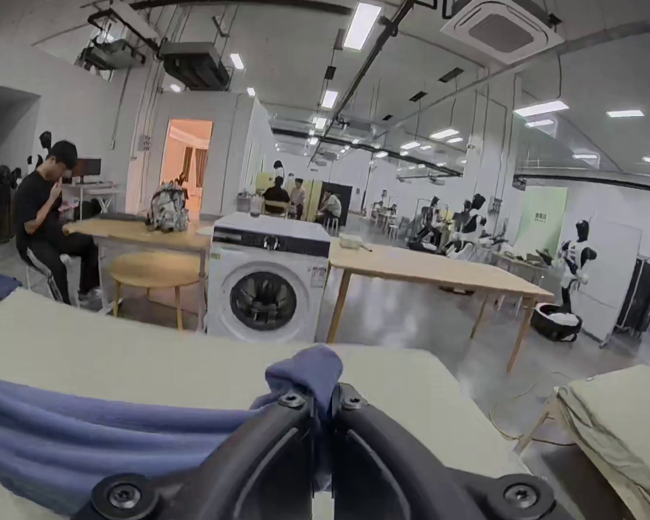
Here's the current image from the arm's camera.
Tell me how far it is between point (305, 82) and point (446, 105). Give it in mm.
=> Close to 4221 millimetres.
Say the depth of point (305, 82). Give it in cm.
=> Point (305, 82) sits about 726.3 centimetres away.
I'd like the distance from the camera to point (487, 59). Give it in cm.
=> Close to 457.9 centimetres.
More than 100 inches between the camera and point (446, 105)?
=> Yes
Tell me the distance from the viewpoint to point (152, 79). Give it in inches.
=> Estimated at 174.0 inches.
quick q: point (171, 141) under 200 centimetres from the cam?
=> No
